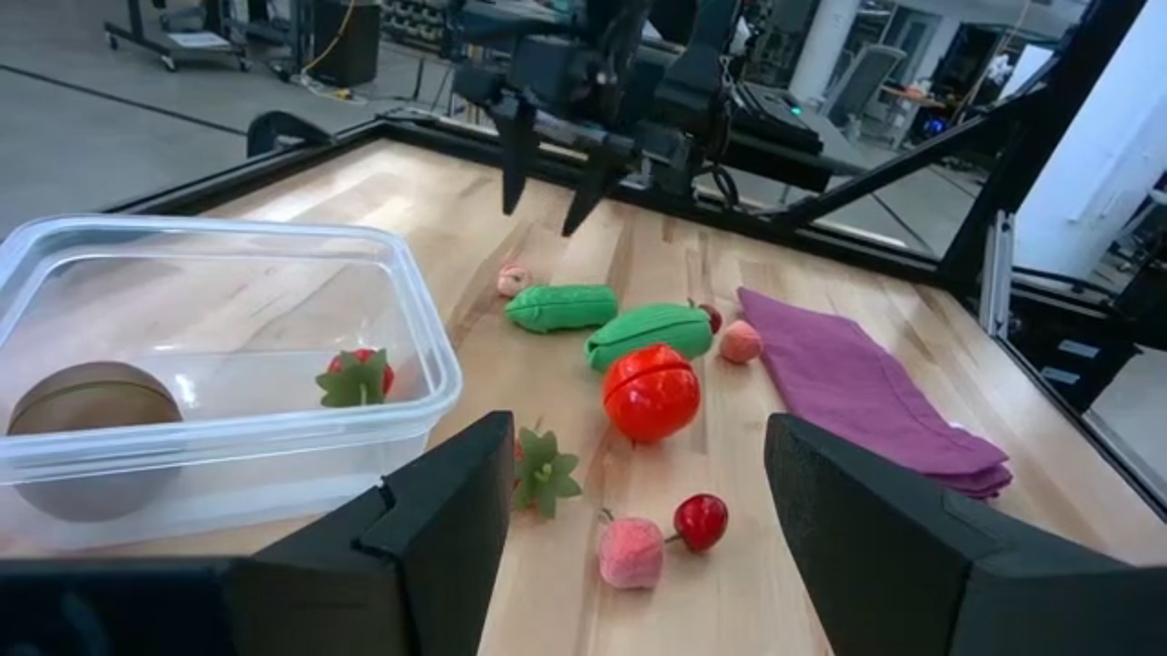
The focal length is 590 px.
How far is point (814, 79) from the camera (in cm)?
339.9
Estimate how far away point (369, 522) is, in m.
0.065
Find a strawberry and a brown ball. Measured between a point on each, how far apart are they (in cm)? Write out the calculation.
Strawberry: pixel (361, 376), depth ≈ 28.3 cm
Brown ball: pixel (92, 405), depth ≈ 22.0 cm
Gap in the image plane ≈ 7.9 cm
Depth gap = 28.3 - 22.0 = 6.3 cm
Distance = √(gap in the image plane² + depth gap²) = √(7.9² + 6.3²) = 10.1 cm
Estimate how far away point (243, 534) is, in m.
0.219
